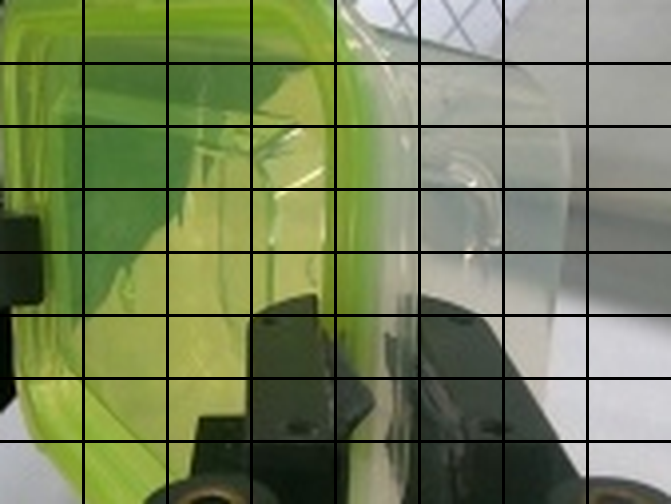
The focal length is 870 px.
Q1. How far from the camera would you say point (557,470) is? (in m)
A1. ~0.074 m

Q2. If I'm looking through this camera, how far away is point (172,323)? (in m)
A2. ~0.204 m

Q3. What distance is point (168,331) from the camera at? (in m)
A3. ~0.206 m

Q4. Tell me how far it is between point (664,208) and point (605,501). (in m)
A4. ~0.288 m

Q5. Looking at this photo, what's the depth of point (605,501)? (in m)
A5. ~0.069 m

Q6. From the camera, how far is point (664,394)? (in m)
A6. ~0.290 m

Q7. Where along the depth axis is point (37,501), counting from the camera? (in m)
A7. ~0.451 m

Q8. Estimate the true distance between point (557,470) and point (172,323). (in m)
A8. ~0.142 m

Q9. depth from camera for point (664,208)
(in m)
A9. ~0.336 m

